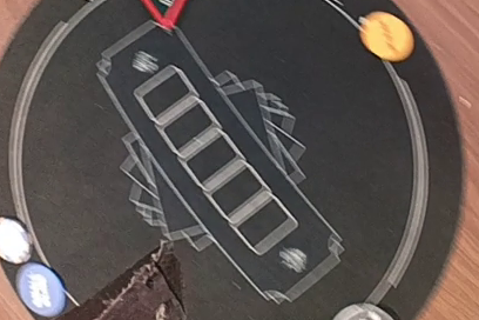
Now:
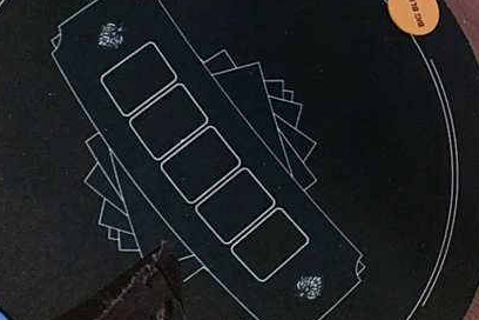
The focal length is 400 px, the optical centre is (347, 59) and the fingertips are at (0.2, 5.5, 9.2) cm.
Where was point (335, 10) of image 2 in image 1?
[320, 40]
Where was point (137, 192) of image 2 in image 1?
[165, 180]
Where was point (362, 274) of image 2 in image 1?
[341, 255]
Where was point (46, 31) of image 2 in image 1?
[95, 58]
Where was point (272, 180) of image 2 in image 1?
[269, 176]
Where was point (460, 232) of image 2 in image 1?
[428, 224]
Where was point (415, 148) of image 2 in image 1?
[387, 152]
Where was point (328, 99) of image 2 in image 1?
[315, 113]
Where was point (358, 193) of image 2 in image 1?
[338, 188]
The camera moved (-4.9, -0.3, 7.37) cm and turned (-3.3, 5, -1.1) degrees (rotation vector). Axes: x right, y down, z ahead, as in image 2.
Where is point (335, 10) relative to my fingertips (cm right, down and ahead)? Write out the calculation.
In image 1: (320, 40)
Lens distortion: small
Without the rotation = (320, 40) rotated by (3.3, -5, 1.1) degrees = (285, 16)
Shift in x = 285 - 335 = -50 px
Pixels from centre = 285 - 347 = -62 px
Depth = (focal length · move right - pixels from centre · move ahead) / shift = (400 · (-4.9) - (-62) · 7.37) / (-50) = (-1960 - (-456.94)) / (-50) = -1503.06 / (-50) = 30.1 cm
Right of the camera = (x - centre x) · depth / focal length = (335 - 347) · 30.1 / 400 = -0.9 cm
Down from the camera = (y - centre y) · depth / focal length = (10 - 59) · 30.1 / 400 = -3.7 cm
From the fingertips = (right, down, depth) - fingertips = (-0.9, -3.7, 30.1) - (0.2, 5.5, 9.2) = (-1.1, -9.2, 20.9) cm
Between the fingers? no
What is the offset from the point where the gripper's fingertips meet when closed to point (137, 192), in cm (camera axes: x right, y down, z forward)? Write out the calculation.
In image 1: (165, 180)
Lens distortion: noticeable, but triangulation still works here
Without the rotation = (165, 180) rotated by (3.3, -5, 1.1) degrees = (122, 156)
Shift in y = 156 - 192 = -36 px
Pixels from centre = 156 - 59 = 97 px
Depth = (focal length · move down - pixels from centre · move ahead) / shift = (400 · (-0.3) - 97 · 7.37) / (-36) = (-120 - 714.89) / (-36) = -834.89 / (-36) = 23.2 cm
Right of the camera ≈ -14.0 cm
Down from the camera ≈ 8.9 cm
From the fingertips = (right, down, depth) - fingertips = (-14.0, 8.9, 23.2) - (0.2, 5.5, 9.2) = (-14.2, 3.4, 14.0) cm
Between the fingers? no
